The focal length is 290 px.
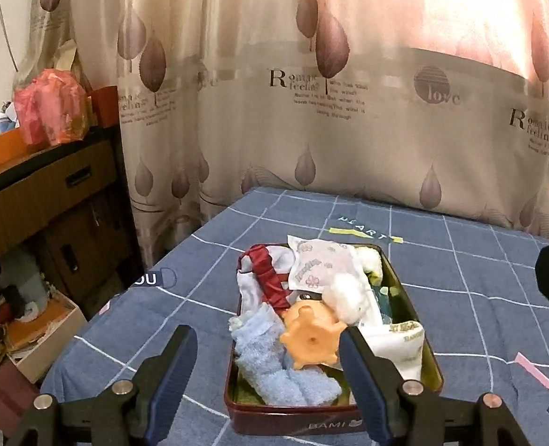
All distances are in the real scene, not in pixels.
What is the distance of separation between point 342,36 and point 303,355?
539mm

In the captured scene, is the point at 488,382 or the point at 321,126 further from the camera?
the point at 321,126

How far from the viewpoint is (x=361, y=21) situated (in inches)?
17.58

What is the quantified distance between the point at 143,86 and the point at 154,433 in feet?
2.277

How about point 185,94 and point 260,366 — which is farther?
point 185,94

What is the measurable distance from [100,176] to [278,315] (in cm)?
74.6

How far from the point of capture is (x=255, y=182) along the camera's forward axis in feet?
2.389

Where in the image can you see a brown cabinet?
(9, 205)

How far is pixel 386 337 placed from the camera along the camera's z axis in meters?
0.199

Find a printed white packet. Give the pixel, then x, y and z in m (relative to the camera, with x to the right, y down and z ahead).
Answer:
(319, 264), at (0.047, 0.042, 0.293)

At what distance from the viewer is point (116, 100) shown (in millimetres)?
725

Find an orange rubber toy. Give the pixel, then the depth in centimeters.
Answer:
(312, 344), 21.3 centimeters

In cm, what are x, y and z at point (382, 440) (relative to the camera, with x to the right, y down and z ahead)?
(3.0, 5.7, 5.7)

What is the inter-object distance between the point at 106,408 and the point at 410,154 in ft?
2.035

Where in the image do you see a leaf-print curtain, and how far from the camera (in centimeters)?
(343, 83), 50.7 centimeters

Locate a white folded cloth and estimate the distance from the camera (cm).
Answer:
[397,344], 19.3 cm

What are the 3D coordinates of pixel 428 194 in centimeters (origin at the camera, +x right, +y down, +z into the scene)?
(33.4, -6.9, 56.1)

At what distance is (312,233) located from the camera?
51.2 centimetres

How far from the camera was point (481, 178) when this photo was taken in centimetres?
51.3

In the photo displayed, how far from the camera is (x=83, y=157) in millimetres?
674

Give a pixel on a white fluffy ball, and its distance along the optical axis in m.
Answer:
[350,294], 0.234 m

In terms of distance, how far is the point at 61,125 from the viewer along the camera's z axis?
0.598 metres
